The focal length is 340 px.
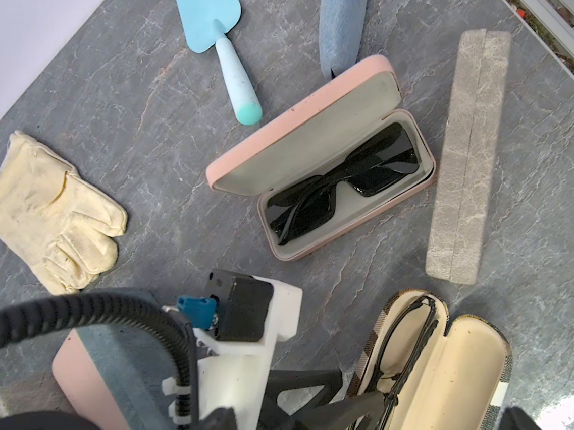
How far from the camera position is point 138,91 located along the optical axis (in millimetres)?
468

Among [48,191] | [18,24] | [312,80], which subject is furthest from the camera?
[18,24]

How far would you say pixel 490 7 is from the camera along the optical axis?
10.70 inches

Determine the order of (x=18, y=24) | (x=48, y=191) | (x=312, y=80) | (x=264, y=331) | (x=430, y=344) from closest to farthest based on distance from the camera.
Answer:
(x=264, y=331)
(x=430, y=344)
(x=312, y=80)
(x=48, y=191)
(x=18, y=24)

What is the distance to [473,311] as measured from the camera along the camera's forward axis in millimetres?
242

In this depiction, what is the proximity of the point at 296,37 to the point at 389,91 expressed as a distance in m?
0.15

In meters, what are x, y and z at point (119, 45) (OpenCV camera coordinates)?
(-0.200, -0.197, 0.498)

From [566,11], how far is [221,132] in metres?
0.34

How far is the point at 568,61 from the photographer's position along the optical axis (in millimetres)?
237

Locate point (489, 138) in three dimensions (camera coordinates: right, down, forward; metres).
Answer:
(0.129, -0.046, 0.197)

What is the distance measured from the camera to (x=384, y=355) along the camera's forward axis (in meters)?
0.24

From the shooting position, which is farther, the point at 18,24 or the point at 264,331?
the point at 18,24

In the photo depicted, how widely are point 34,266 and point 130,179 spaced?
169 mm

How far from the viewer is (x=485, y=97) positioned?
203 mm

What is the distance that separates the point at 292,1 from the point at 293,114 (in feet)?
0.61

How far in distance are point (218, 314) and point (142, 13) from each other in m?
0.45

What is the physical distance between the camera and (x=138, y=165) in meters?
0.45

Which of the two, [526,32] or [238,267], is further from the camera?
[238,267]

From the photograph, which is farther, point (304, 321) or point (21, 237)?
point (21, 237)

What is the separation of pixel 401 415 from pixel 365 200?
170 millimetres

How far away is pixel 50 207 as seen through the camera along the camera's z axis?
1.657ft

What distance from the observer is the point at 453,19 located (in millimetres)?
288

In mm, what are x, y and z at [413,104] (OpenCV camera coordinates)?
(115, -94, 295)
